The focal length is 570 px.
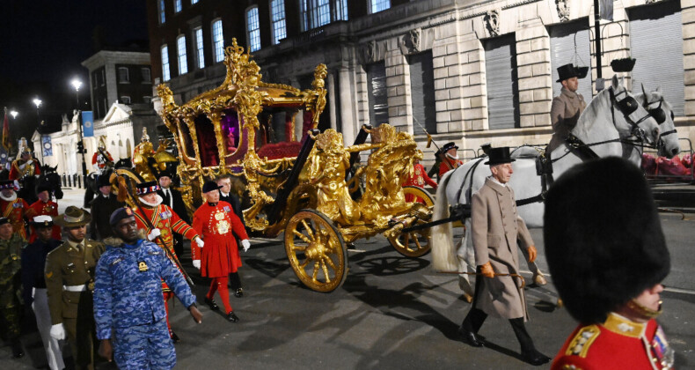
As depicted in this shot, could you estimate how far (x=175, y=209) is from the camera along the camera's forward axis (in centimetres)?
1078

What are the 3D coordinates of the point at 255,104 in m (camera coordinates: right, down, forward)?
(-1.56, -1.37, 9.70)

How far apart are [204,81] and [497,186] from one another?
32164 millimetres

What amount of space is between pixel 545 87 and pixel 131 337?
1720cm

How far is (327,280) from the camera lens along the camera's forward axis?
287 inches

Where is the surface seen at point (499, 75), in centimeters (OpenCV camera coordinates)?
(535, -386, 2016)

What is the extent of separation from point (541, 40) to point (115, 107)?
37312 mm

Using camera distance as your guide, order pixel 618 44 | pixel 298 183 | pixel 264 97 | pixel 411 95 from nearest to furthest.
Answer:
pixel 298 183, pixel 264 97, pixel 618 44, pixel 411 95

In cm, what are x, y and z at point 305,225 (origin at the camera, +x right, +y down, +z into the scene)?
(-55, 54, 756)

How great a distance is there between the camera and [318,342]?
571 centimetres

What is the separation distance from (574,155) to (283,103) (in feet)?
18.8

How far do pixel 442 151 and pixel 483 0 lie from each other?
10.9 meters

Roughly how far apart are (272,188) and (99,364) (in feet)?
14.7

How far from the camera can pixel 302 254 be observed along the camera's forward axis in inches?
405

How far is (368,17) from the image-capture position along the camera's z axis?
2384cm

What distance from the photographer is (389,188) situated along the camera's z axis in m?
7.72

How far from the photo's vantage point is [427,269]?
840cm

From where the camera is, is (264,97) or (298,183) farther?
(264,97)

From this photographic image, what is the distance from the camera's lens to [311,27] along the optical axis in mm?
27547

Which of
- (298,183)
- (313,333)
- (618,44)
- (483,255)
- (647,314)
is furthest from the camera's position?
(618,44)

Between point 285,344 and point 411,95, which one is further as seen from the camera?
point 411,95

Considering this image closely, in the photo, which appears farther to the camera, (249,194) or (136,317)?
(249,194)

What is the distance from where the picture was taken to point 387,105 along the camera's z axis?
23.9 metres
